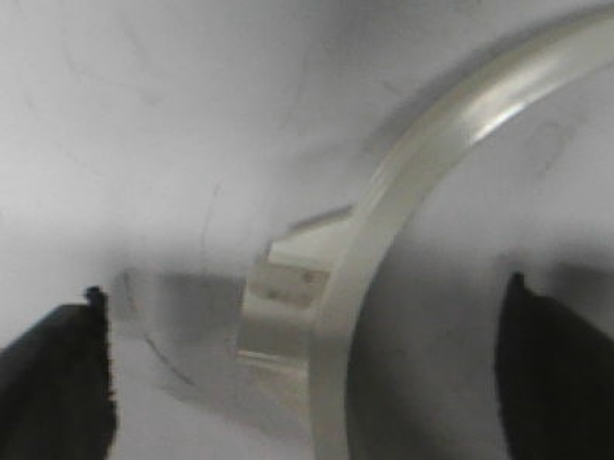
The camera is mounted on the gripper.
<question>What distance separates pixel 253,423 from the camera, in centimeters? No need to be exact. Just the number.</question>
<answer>14</answer>
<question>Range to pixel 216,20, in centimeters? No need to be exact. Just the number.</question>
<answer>12</answer>
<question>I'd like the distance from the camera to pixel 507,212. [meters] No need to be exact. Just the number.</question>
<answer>0.13</answer>
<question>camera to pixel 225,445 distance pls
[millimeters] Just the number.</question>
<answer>142</answer>
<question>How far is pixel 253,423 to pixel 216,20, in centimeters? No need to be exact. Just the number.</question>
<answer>7</answer>
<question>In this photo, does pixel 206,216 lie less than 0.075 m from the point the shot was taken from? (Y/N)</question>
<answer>N</answer>
